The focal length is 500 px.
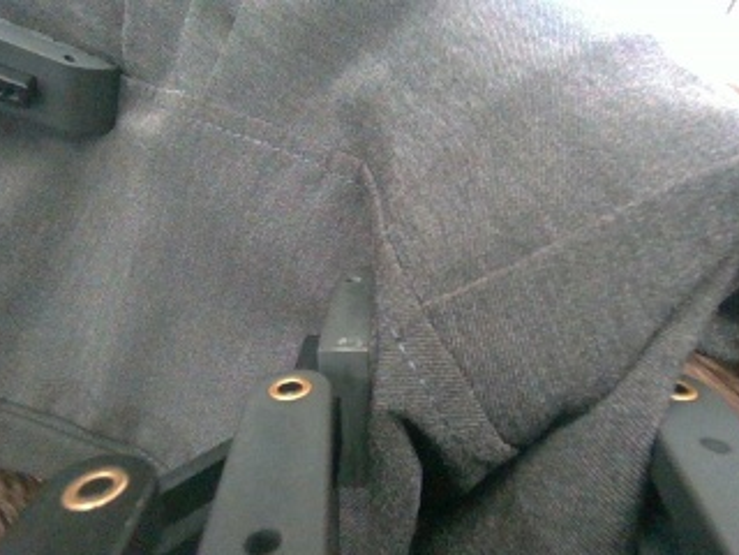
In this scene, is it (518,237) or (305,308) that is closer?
(518,237)

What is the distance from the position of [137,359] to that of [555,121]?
4.80 inches

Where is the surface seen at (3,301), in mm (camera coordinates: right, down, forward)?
(-112, 7, 162)

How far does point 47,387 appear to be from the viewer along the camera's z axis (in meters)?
0.16

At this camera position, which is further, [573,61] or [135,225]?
[135,225]

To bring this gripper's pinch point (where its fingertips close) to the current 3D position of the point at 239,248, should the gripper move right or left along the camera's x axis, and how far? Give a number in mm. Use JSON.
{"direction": "left", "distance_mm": 47}

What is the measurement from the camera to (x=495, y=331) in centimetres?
6.8

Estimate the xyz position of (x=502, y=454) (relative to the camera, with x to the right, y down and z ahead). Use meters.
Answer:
(0.018, 0.024, 0.067)

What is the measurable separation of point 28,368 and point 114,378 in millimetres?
39

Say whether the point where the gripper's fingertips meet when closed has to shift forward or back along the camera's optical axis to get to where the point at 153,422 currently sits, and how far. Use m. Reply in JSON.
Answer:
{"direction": "forward", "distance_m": 0.032}

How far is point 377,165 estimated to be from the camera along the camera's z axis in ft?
0.30

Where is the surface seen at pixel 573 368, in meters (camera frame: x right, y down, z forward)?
(0.026, 0.012, 0.063)

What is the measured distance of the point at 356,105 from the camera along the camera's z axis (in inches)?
3.82

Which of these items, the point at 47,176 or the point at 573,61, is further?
the point at 47,176

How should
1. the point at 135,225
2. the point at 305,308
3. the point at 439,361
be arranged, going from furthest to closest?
the point at 135,225
the point at 305,308
the point at 439,361

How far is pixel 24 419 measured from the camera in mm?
162

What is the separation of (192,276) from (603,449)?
104 mm

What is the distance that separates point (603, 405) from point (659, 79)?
48 millimetres

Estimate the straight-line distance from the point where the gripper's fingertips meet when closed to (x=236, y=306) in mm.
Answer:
51

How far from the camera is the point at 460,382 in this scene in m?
0.07

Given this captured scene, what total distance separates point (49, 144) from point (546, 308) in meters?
0.15

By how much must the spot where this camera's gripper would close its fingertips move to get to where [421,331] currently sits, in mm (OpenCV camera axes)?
(-9, 1, -39)

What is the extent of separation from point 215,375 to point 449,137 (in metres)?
0.09

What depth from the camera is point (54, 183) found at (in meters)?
0.16

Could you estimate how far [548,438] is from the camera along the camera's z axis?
0.215ft

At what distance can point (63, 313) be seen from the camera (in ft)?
0.51

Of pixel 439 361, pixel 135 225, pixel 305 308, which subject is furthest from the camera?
pixel 135 225
